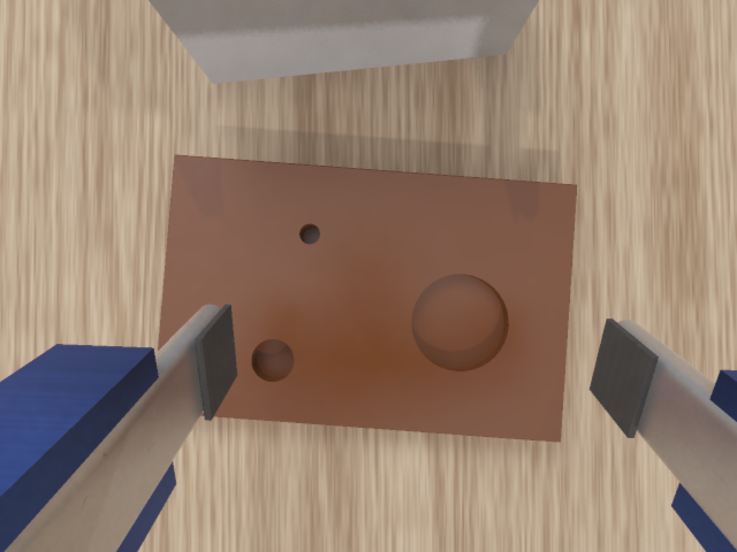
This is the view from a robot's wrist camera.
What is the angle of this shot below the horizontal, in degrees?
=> 89
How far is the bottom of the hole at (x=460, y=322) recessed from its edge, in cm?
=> 0.5
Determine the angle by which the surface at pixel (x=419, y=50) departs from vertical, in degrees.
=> 0
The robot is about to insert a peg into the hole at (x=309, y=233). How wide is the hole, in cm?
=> 0.7
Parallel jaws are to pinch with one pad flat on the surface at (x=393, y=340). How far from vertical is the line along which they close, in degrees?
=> 0
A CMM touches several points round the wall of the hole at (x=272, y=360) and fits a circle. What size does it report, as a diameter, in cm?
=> 1.4
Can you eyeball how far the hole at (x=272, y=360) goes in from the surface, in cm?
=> 0.7
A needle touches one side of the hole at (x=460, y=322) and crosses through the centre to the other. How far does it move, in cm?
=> 3.2
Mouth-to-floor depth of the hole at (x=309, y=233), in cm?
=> 0.9
